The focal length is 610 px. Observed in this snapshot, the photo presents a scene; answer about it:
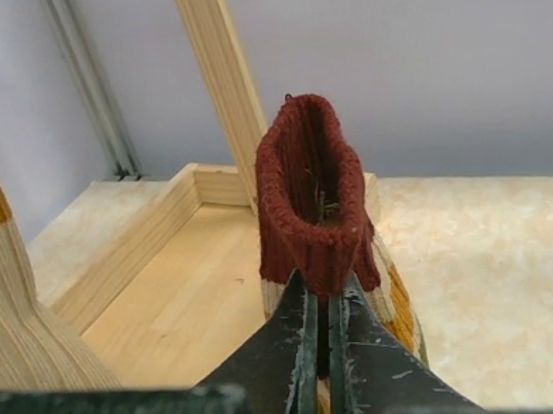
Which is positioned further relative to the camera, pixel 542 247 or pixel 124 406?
pixel 542 247

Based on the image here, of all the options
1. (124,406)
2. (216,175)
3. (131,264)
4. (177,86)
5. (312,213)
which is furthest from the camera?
(177,86)

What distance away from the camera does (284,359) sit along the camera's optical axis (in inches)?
3.58

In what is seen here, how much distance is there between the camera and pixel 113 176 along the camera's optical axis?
0.923m

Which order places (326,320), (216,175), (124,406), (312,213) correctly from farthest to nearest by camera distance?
1. (216,175)
2. (312,213)
3. (326,320)
4. (124,406)

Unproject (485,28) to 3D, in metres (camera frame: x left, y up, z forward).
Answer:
(-0.227, 0.193, 0.642)

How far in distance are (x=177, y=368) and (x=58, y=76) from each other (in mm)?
485

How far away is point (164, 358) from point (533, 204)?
38.8 centimetres

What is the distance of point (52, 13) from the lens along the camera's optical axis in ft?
2.652

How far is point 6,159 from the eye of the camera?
759 millimetres

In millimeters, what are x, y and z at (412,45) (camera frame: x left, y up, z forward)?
(-155, 184, 683)

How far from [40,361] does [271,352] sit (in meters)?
0.187

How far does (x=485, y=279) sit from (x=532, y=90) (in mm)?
256

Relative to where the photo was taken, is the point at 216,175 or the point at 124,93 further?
the point at 124,93

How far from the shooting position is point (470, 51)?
0.662 m

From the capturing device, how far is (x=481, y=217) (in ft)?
1.977

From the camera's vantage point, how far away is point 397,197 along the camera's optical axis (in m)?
0.668

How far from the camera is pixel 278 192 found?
135mm

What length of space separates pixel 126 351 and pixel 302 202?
17.56 inches

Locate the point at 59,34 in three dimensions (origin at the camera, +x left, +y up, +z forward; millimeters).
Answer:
(282, 227, 823)

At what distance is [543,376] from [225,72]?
1.273 ft

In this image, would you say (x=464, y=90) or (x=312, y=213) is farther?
(x=464, y=90)

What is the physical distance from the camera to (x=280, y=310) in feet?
0.383
